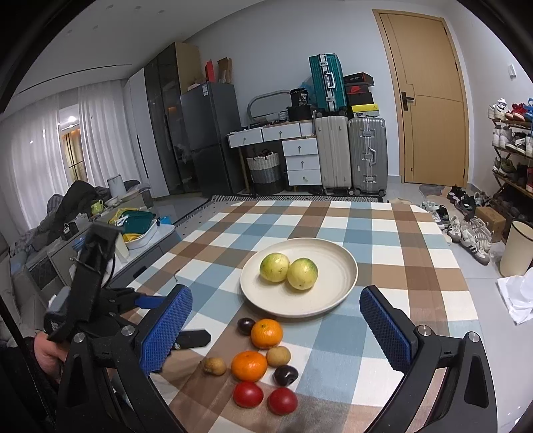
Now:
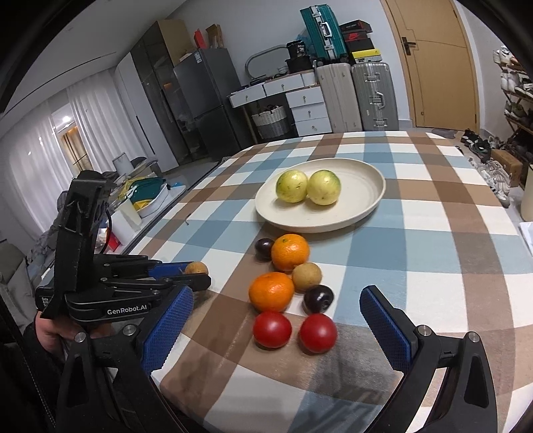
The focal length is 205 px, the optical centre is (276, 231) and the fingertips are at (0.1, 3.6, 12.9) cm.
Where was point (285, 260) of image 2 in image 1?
[262, 342]
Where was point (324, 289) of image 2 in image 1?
[291, 369]
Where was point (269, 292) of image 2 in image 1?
[248, 369]
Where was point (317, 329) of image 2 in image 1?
[282, 398]
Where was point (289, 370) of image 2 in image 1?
[259, 423]
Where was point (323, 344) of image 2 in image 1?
[286, 409]
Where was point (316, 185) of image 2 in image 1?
[295, 273]
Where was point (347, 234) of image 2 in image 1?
[317, 320]
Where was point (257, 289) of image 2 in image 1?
[238, 366]
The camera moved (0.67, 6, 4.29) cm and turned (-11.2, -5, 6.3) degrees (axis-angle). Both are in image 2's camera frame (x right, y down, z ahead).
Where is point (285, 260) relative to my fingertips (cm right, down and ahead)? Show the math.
Match in image 1: (262, 342)
Lens distortion: too large to triangulate
Depth: about 20.3 cm
Right of the camera = (x - centre x) * depth / focal length = (285 - 276) * 20.3 / 205 = 0.9 cm
Down from the camera = (y - centre y) * depth / focal length = (260 - 231) * 20.3 / 205 = 2.9 cm
From the fingertips = (right, down, depth) - fingertips = (0.9, 2.9, 20.3) - (0.1, 3.6, 12.9) = (0.8, -0.7, 7.4) cm
Between the fingers? no
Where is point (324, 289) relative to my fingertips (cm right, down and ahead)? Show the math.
Match in image 1: (291, 369)
Lens distortion: too large to triangulate
Depth: about 16.7 cm
Right of the camera: about 4.1 cm
Down from the camera: about 5.0 cm
From the fingertips = (right, down, depth) - fingertips = (4.1, 5.0, 16.7) - (0.1, 3.6, 12.9) = (4.0, 1.4, 3.8) cm
Between the fingers? no
